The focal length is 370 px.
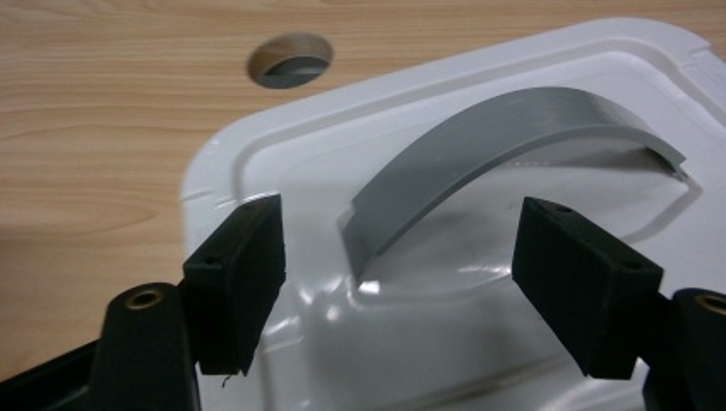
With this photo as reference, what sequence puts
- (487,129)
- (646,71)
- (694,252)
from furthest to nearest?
(646,71), (694,252), (487,129)

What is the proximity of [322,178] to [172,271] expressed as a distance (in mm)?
70

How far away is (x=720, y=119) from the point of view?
156 mm

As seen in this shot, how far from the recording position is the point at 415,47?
20.4cm

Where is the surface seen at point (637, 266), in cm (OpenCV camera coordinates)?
(5.0, 1.1, 6.7)

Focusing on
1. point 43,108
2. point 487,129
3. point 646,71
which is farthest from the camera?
point 43,108

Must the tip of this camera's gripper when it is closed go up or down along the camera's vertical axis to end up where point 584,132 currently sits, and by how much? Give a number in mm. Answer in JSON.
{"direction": "up", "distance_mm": 27}

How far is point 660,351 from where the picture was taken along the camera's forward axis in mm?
62

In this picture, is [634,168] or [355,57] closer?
[634,168]

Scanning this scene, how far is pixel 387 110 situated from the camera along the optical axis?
180 mm

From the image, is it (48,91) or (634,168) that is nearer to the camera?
(634,168)

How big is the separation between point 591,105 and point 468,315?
0.08m

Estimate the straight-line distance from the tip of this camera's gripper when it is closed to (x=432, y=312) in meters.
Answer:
0.04

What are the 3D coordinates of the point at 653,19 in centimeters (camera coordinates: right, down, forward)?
(15.3, -9.8, 19.5)

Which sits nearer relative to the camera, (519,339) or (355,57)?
(519,339)

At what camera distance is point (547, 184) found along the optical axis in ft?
0.44

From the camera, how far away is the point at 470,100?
178 mm

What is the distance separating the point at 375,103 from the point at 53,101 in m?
0.19

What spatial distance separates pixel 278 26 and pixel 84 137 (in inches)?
4.90

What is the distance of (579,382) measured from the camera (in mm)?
91

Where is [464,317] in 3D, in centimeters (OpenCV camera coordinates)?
(3.4, 3.8, 12.4)

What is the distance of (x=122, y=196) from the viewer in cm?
16.9

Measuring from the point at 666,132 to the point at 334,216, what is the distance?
144 mm

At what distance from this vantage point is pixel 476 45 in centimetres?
19.9

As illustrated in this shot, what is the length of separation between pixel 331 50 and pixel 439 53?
0.06 metres

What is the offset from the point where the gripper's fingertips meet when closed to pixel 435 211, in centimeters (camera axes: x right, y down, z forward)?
(1.8, -0.4, 2.3)

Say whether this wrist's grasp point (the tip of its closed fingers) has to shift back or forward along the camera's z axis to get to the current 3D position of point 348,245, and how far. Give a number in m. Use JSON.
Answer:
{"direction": "forward", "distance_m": 0.026}
